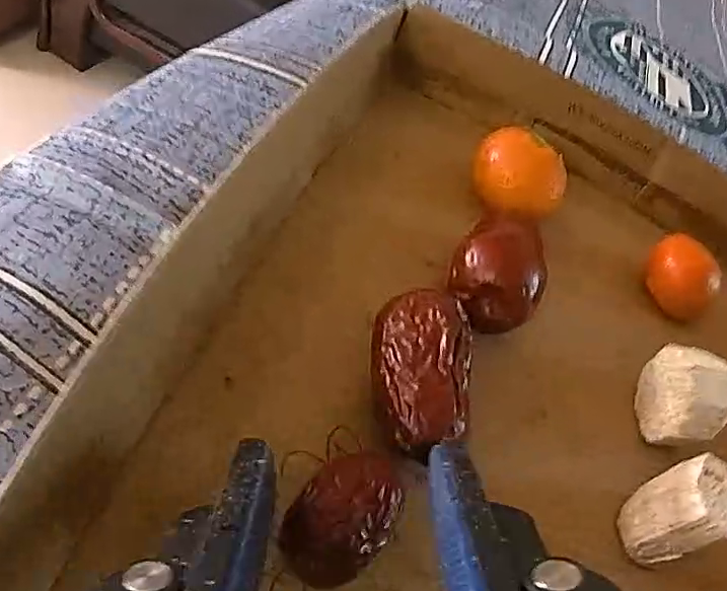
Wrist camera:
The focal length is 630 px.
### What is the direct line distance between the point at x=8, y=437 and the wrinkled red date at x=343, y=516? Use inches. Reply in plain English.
3 inches or so.

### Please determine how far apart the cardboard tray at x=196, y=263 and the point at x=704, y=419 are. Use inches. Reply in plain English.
I'd say 6 inches.

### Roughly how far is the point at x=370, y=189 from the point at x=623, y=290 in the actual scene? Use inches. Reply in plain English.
That's roughly 4 inches.

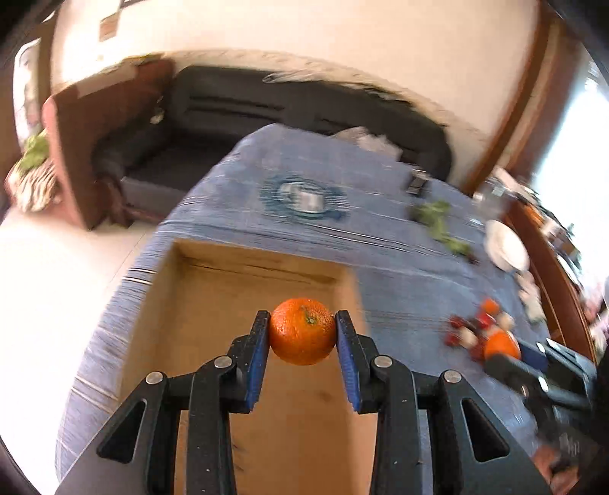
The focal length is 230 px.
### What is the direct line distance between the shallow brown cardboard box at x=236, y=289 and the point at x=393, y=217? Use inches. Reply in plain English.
13 inches or so.

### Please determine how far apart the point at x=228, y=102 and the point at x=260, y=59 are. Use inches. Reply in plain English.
I'd say 16 inches.

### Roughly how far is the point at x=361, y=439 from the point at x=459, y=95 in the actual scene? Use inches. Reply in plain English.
That's roughly 71 inches.

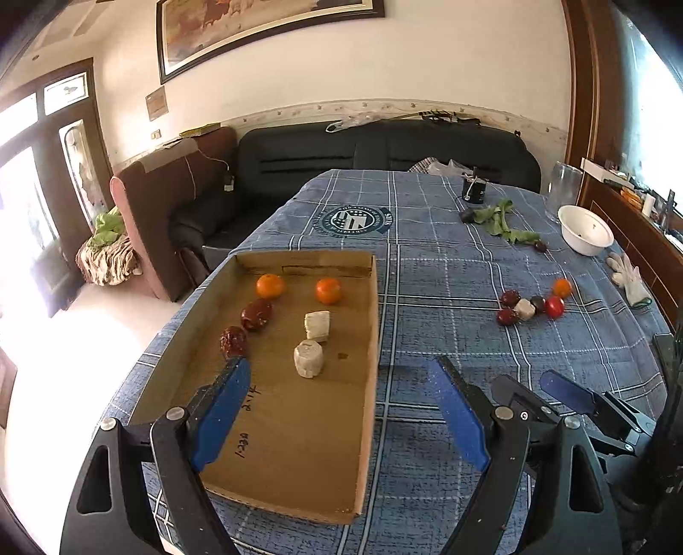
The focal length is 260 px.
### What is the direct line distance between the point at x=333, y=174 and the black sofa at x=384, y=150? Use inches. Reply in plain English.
29 inches or so.

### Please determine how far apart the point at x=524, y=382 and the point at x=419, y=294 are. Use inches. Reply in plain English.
I'd say 7 inches.

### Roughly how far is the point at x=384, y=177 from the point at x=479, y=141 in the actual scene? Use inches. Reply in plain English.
That's roughly 35 inches.

